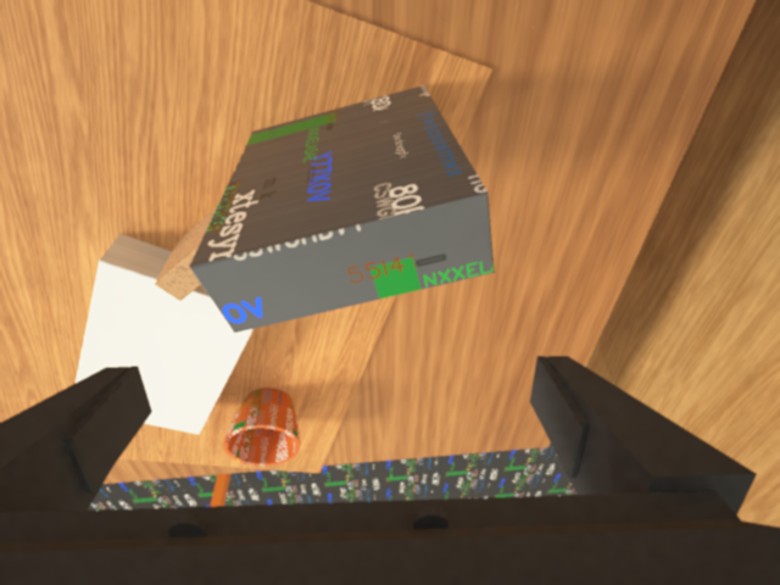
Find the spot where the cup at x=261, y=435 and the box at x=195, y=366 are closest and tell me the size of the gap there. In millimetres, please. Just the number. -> 20
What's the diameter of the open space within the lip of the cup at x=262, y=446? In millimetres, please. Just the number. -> 61
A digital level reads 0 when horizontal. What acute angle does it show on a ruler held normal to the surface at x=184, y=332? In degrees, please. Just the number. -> 90
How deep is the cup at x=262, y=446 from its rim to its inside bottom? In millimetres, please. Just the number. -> 46
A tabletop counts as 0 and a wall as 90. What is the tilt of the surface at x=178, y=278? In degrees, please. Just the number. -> 0
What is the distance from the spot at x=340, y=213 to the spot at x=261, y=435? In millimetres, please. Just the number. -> 340
